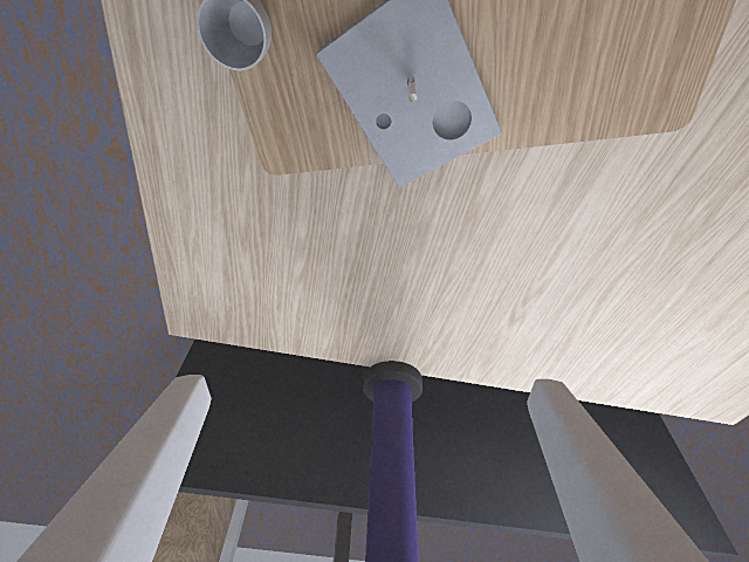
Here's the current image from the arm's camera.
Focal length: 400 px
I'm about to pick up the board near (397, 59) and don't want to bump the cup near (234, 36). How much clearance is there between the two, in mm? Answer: ~35 mm
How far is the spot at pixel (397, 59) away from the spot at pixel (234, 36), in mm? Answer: ~131 mm
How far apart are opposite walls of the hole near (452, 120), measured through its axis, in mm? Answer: ~33 mm
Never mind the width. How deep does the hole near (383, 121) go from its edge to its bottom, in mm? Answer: ~6 mm
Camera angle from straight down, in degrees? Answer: ~41 deg
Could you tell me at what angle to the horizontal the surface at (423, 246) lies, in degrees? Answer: ~0 deg
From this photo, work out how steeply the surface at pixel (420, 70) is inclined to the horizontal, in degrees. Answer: ~0 deg
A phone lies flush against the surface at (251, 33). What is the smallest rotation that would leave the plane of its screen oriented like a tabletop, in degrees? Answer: ~0 deg
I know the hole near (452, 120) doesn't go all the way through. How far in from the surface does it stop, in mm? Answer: ~10 mm
